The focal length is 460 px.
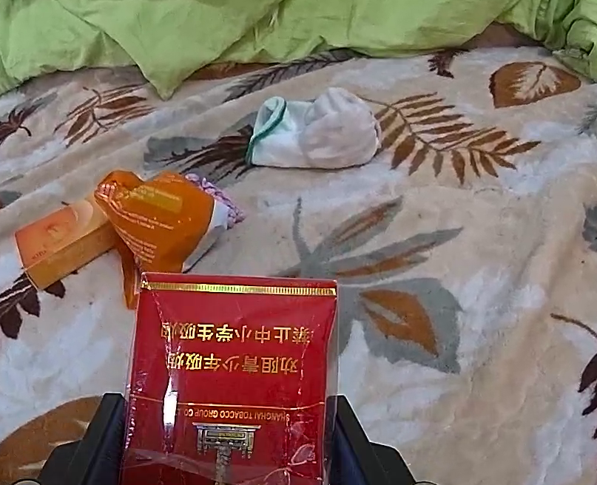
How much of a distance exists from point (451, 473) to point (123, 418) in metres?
0.140

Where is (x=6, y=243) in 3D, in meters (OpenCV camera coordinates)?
(-0.229, -0.003, 0.306)

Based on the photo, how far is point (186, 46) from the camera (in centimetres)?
46.8

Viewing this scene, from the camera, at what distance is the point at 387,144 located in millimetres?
361

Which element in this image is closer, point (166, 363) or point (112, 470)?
point (112, 470)

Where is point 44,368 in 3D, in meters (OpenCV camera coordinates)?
(-0.144, 0.071, 0.224)

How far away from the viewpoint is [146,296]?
117 millimetres

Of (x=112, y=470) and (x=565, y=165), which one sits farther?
(x=565, y=165)

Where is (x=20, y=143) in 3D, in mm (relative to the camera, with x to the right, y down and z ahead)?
(-315, -123, 446)

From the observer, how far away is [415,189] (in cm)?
31.3

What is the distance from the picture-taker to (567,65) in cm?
48.1

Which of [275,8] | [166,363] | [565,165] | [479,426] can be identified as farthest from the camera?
[275,8]

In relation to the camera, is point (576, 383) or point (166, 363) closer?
point (166, 363)

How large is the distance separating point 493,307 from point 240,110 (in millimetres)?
297

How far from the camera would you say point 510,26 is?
1.785 feet

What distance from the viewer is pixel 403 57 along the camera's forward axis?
508 mm

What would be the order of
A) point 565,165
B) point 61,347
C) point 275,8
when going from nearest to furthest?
point 61,347
point 565,165
point 275,8

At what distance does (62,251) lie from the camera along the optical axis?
26.3 centimetres

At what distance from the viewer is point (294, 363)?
4.32 inches

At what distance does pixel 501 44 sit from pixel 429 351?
51.3cm

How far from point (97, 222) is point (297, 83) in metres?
0.276

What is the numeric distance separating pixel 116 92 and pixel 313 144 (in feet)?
1.008

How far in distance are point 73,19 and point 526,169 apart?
20.10 inches
